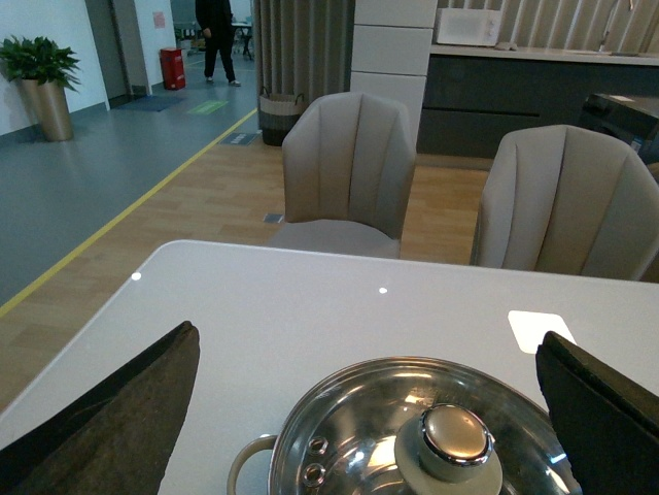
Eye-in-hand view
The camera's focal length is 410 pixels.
Which one is more distant from the lens: the knob seen at (453, 438) or the pot seen at (330, 414)?
1: the knob
2: the pot

2: the pot

For this image, determine the depth of the spot at (624, 174).
1: 1.06 meters
2: 1.72 meters

1: 1.06 meters

what is distance of the spot at (466, 362) to the camera
1: 0.87 meters
2: 0.39 meters
3: 0.26 meters
4: 0.58 meters

4: 0.58 meters

What distance is the spot at (552, 336) from the camera at?
1: 0.07 meters
2: 0.10 meters

2: 0.10 meters

Nearer to camera: the spot at (291, 153), or the spot at (624, 397)?
1: the spot at (291, 153)
2: the spot at (624, 397)

2: the spot at (624, 397)

hey which is further back, the spot at (368, 121) or the spot at (330, 381)
1: the spot at (368, 121)
2: the spot at (330, 381)

1: the spot at (368, 121)

